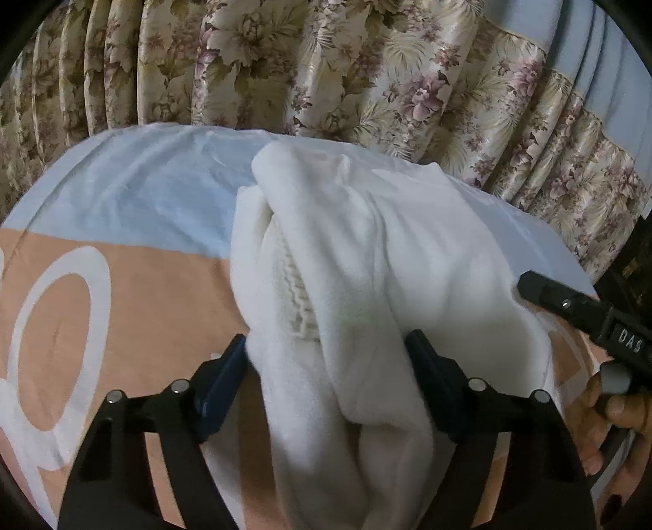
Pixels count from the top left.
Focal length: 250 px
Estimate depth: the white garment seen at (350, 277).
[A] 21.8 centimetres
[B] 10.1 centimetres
B
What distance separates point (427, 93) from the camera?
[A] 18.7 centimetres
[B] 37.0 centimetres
B
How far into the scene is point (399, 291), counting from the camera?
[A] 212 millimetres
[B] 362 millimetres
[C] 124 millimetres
C
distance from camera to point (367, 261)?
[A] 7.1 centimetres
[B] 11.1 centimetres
B
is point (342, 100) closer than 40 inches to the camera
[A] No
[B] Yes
B
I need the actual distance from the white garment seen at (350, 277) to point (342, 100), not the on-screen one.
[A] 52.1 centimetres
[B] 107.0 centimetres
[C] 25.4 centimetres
A
